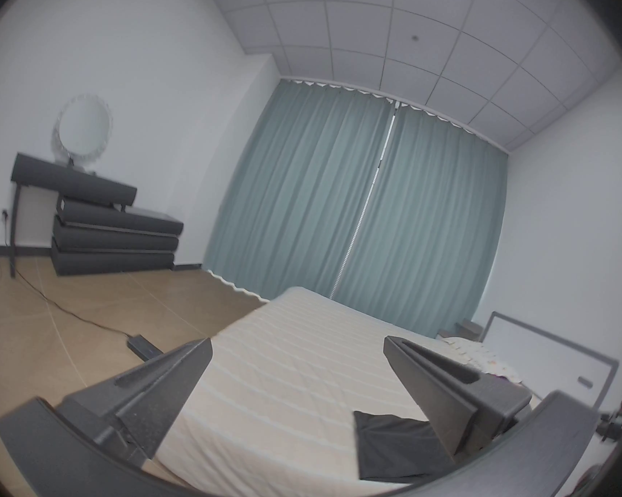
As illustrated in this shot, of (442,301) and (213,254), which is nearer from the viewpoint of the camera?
(442,301)

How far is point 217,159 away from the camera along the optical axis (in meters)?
1.816

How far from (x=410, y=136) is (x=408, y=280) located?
5.435 feet

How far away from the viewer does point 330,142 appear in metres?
2.004

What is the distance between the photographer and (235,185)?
2.151 meters

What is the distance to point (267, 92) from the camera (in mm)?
2032

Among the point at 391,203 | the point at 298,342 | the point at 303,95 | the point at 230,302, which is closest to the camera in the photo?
the point at 298,342

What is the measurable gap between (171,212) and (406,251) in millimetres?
2601

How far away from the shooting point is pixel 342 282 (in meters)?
1.945

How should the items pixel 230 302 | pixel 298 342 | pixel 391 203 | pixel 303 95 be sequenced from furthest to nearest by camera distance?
pixel 303 95, pixel 391 203, pixel 230 302, pixel 298 342

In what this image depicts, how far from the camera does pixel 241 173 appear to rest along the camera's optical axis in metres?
2.144

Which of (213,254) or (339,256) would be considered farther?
(213,254)

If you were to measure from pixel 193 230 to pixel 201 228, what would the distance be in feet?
0.375

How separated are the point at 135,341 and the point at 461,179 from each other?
3120mm

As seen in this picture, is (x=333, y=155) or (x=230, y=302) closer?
(x=230, y=302)

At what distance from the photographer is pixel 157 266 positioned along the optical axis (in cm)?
152.8

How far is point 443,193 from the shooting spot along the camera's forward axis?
5.933 ft

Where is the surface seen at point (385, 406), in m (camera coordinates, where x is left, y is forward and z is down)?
(-0.250, 0.475, 0.513)

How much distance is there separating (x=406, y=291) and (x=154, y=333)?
2184 mm

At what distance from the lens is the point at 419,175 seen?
185.3 cm

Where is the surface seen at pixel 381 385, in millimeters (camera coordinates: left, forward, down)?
(-277, 592, 520)

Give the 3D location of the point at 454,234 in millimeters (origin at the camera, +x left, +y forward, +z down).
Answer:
(-1587, 1779, -152)

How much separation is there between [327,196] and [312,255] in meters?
0.662
